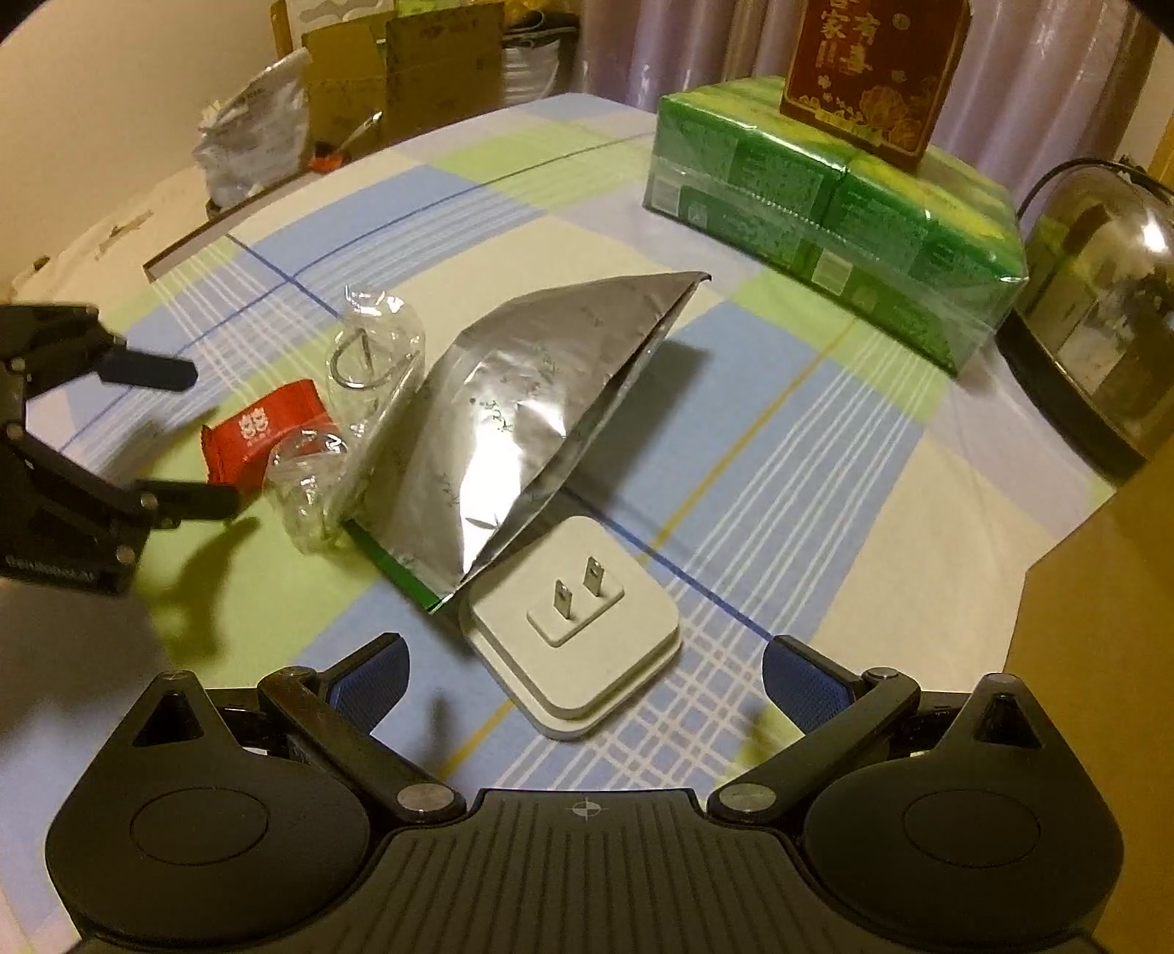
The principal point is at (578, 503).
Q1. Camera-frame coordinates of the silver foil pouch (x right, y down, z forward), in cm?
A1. (-2.4, -3.5, 18.4)

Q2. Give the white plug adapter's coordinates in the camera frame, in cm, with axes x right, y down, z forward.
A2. (-0.4, 3.4, 16.4)

